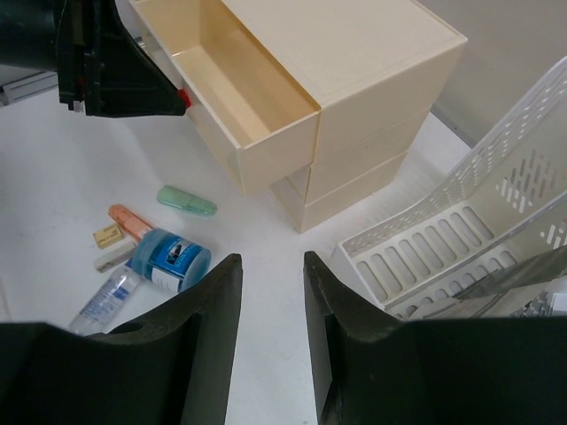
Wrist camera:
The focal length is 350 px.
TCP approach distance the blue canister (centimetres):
13
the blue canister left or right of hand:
left
